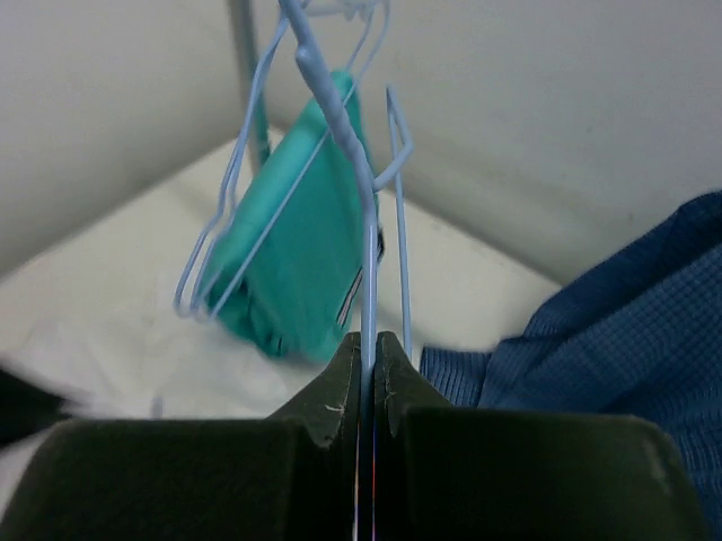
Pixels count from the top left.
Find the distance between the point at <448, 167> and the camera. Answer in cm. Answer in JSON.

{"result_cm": 72.2}

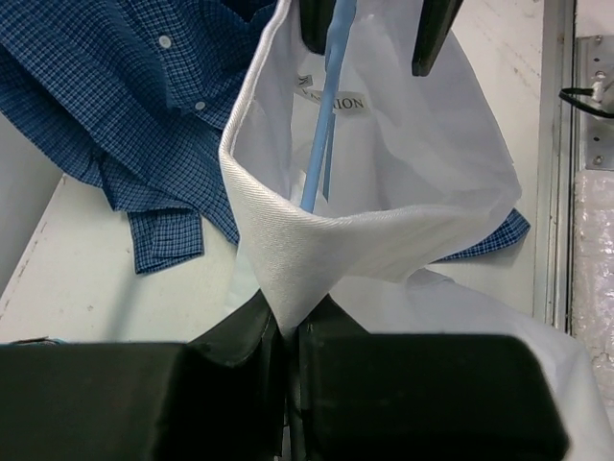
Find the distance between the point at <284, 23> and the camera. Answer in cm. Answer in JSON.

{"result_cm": 10.9}

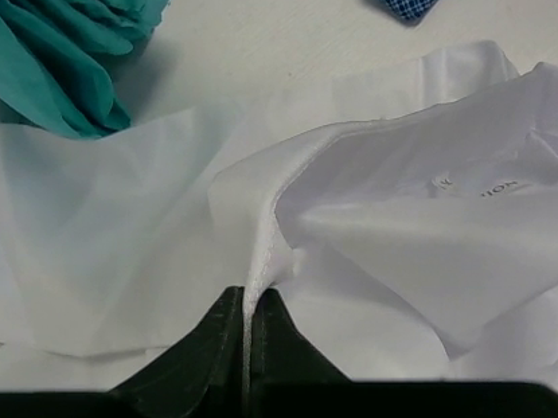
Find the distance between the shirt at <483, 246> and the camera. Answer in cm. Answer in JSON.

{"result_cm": 24.5}

